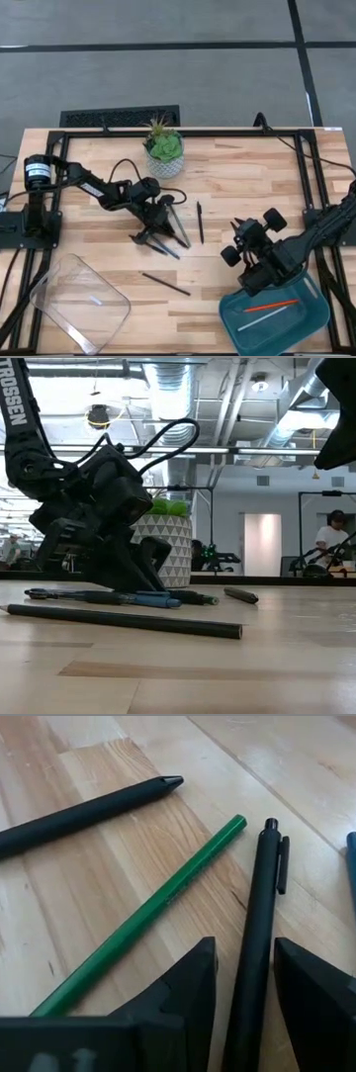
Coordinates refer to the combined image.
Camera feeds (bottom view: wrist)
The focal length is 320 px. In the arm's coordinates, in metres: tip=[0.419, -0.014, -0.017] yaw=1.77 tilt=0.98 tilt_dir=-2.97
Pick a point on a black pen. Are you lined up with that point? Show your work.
Black pen: at (255, 927)
Where the gripper would land if it went straight down: (243, 952)
Gap right in the image ≈ 0.005 m
Gap up in the image ≈ 0.007 m
Image right, in the arm's axes = (cos(yaw), sin(yaw)) = (cos(1.77), sin(1.77)) = (-0.198, 0.980)
Image up, in the arm's axes = (-sin(yaw), cos(yaw)) = (-0.980, -0.198)
Move = gap right · image right + gap up · image up = 0.005 · (-0.198, 0.980) + 0.007 · (-0.980, -0.198) = (-0.008, 0.004) m
Target = tip + move = (0.419, -0.014) + (-0.008, 0.004) = (0.411, -0.010) m
Length of the move = √((-0.008)² + 0.004²) = 0.009 m
Lined up (within 0.02 m)? 0.009 < 0.02, so yes
